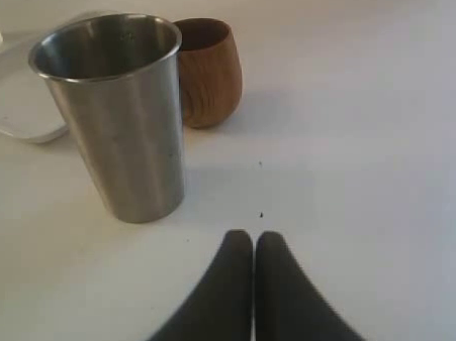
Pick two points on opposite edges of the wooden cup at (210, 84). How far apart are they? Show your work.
True span ≈ 9.0 cm
Opposite edges: (206, 18), (214, 126)
Span in the image = √((214 − 206)² + (126 − 18)²) = 108 px
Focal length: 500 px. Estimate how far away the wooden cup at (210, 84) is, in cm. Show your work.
Depth = focal length × true span ÷ span in the image = 500 × 9.0 ÷ 108 = 41.7 cm
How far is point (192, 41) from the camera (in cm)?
42.0
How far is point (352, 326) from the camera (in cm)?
26.9
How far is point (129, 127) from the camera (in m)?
0.284
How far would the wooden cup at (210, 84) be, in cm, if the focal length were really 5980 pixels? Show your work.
Depth = focal length × true span ÷ span in the image = 5980 × 9.0 ÷ 108 = 498.3 cm
